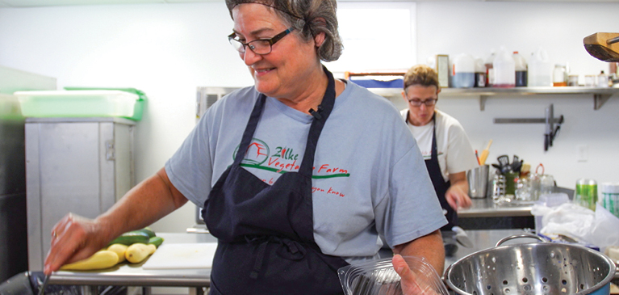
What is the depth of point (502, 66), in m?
3.271
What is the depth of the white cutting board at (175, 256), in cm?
173.4
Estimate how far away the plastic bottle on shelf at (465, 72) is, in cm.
325.2
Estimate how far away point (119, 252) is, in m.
1.701
